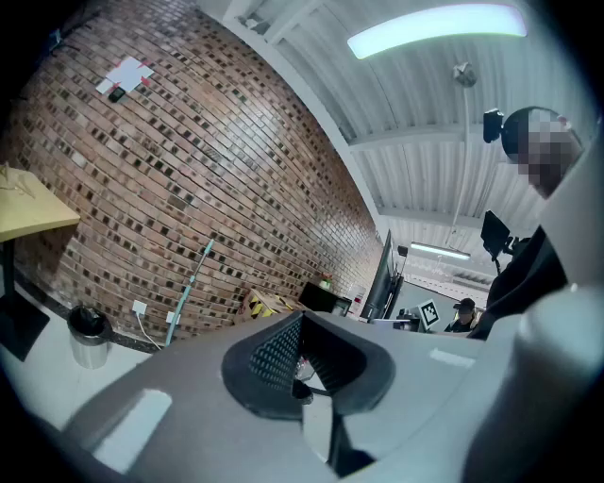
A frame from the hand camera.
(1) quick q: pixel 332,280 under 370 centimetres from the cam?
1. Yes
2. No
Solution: 1
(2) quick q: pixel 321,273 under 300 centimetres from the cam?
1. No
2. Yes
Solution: 2
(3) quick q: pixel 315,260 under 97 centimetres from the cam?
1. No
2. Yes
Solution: 1
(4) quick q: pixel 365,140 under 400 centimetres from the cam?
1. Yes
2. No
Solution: 1
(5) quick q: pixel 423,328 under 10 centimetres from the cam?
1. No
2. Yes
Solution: 1
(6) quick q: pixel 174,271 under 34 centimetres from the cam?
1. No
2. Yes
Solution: 1
